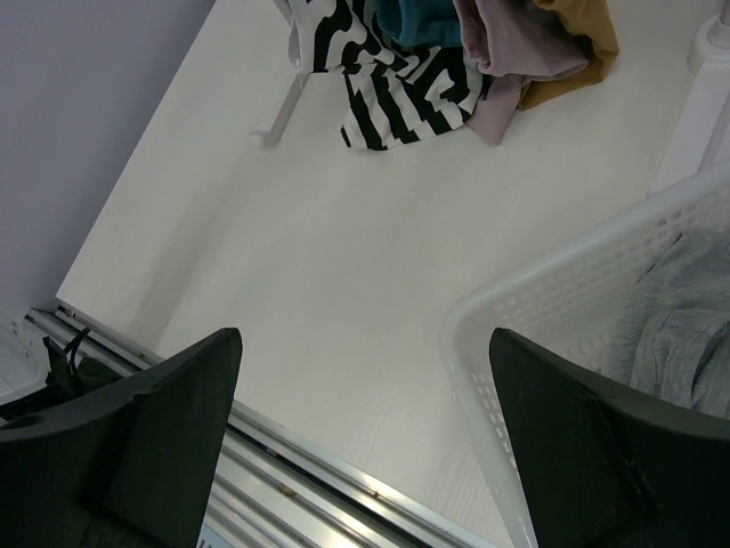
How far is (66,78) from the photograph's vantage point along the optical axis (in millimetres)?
716

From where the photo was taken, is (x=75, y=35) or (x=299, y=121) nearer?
(x=299, y=121)

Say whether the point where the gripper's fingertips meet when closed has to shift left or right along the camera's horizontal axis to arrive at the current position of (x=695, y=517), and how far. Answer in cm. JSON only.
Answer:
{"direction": "right", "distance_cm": 4.6}

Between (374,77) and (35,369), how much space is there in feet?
2.22

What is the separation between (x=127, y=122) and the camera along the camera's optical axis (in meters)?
0.81

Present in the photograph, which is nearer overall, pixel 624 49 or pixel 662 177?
pixel 662 177

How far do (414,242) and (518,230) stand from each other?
0.358 ft

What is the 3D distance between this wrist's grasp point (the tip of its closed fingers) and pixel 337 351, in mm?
343

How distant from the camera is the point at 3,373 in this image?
2.371 feet

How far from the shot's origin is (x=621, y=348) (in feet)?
1.02

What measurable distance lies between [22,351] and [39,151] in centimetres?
32.8

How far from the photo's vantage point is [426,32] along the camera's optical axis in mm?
389

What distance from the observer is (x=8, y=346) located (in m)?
0.75

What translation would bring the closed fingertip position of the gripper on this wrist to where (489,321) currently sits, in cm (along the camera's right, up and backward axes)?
(9.3, -1.3, -18.8)

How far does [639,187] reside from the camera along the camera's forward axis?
409 millimetres

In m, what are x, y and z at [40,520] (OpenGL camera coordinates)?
(-0.046, -0.034, -0.062)

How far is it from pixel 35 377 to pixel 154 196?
0.33 metres

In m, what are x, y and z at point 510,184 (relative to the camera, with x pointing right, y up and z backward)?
(0.147, 0.098, -0.464)

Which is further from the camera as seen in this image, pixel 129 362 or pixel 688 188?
pixel 129 362

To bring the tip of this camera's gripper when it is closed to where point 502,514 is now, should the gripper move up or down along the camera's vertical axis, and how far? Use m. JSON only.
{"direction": "down", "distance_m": 0.128}

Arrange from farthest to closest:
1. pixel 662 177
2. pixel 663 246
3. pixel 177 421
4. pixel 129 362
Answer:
pixel 129 362 > pixel 662 177 > pixel 663 246 > pixel 177 421

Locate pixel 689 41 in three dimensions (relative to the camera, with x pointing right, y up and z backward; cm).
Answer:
(31.4, 23.3, -43.3)

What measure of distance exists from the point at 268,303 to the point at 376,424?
0.20 meters

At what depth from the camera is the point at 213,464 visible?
125 mm

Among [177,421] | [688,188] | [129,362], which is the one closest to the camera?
[177,421]

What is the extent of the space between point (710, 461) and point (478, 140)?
1.585ft

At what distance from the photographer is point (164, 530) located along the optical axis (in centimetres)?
9.4
